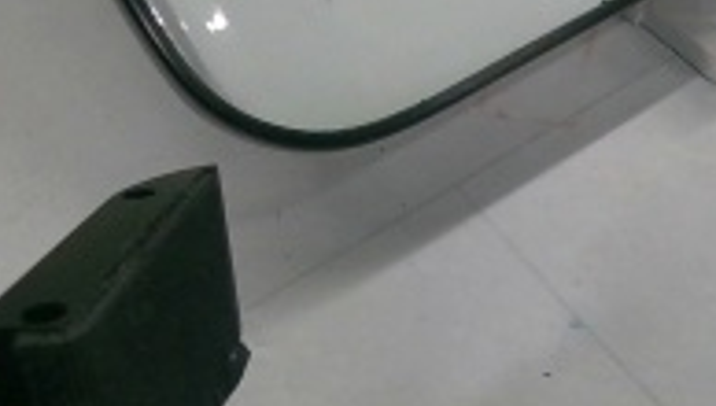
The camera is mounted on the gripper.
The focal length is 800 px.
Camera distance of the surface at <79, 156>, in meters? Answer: 0.19 m.
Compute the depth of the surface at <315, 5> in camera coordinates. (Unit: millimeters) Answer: 150 mm.
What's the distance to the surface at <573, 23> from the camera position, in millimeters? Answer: 164 mm.
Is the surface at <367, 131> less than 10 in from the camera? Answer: Yep.
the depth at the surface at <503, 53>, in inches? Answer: 6 in.
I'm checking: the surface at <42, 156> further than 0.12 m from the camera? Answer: Yep.
